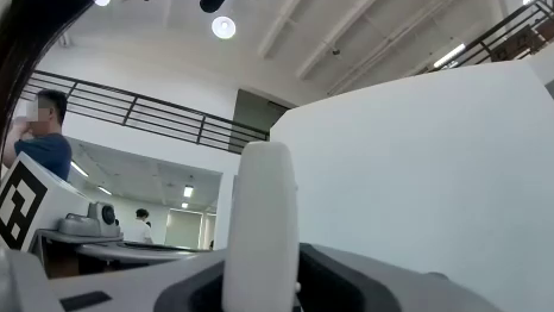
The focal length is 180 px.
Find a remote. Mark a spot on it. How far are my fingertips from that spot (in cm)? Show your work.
Where the fingertips would meet: pixel (268, 241), depth ≈ 10.7 cm
Remote: pixel (257, 232), depth ≈ 7.4 cm
Forward = object depth - fingertip depth = 7.4 - 10.7 = -3.3 cm
Right of the fingertips ≈ -0.3 cm
Down from the fingertips ≈ -2.0 cm
Straight-line distance = √(forward² + right² + down²) = √((-3.3)² + (-0.3)² + (-2.0)²) = 3.9 cm
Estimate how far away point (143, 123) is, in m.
2.986
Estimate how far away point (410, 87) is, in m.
1.429
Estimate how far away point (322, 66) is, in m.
4.852
